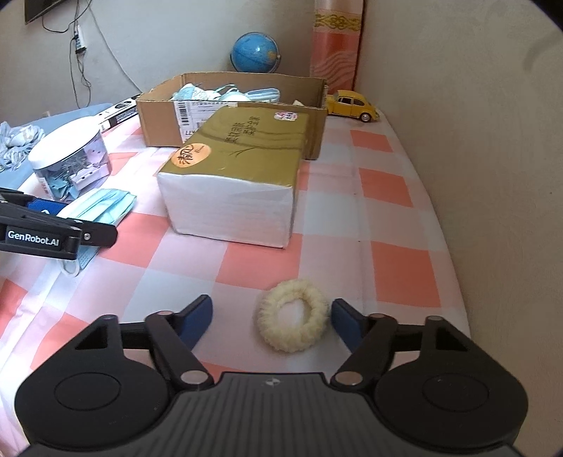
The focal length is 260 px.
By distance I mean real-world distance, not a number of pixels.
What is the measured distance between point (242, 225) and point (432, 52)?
0.33m

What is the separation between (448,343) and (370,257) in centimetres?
12.6

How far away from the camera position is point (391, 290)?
17.3 centimetres

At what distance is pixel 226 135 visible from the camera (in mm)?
194

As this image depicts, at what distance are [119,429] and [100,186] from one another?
29.4 cm

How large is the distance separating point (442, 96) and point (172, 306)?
0.34 m

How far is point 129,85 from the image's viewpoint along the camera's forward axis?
3.689ft

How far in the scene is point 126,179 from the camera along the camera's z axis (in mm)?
257

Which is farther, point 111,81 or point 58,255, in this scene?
point 111,81

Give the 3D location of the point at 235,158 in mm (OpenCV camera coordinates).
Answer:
(-27, -56, 170)

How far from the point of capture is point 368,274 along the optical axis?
18.2 centimetres

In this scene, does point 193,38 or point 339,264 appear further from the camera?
point 193,38

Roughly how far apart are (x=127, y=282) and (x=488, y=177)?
29.4cm

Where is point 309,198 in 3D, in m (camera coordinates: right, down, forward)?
(0.031, -0.039, 0.238)

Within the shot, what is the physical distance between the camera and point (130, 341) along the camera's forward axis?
79 mm

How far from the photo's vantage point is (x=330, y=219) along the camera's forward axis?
0.22 metres

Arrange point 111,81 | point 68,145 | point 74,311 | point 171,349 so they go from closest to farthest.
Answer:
point 171,349, point 74,311, point 68,145, point 111,81

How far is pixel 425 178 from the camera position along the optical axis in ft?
0.89

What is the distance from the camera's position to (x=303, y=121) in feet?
0.73

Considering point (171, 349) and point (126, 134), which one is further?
point (126, 134)

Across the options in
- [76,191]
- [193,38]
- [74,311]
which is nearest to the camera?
[74,311]

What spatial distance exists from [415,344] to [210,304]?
10.5cm

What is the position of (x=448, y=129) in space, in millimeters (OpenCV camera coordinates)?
(185, -119, 215)
